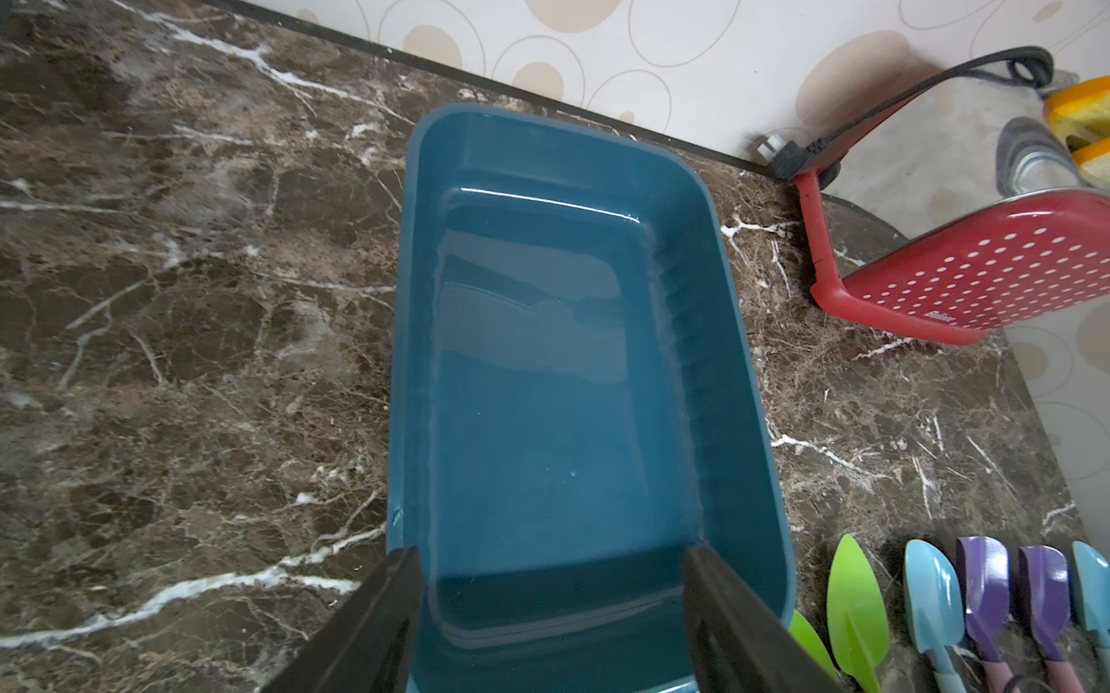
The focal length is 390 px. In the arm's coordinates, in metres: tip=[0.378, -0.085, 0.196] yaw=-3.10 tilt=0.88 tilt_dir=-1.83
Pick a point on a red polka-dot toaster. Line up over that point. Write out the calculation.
Red polka-dot toaster: at (957, 222)
Spot straight below the gripper: (458, 527)
Gap right in the image ≈ 0.382 m
Gap up in the image ≈ 0.219 m
Image right, in the arm's axes = (cos(yaw), sin(yaw)) = (cos(-3.10), sin(-3.10)) = (-0.999, -0.042)
Image up, in the arm's axes = (-sin(yaw), cos(yaw)) = (0.042, -0.999)
Move = gap right * image right + gap up * image up = 0.382 * (-0.999, -0.042) + 0.219 * (0.042, -0.999) = (-0.372, -0.235) m
Target = tip + move = (0.378, -0.085) + (-0.372, -0.235) = (0.006, -0.320) m
Length of the move = sqrt((-0.372)^2 + (-0.235)^2) = 0.440 m
Lined up to begin with (within 0.02 m)? 0.440 >= 0.02, so no
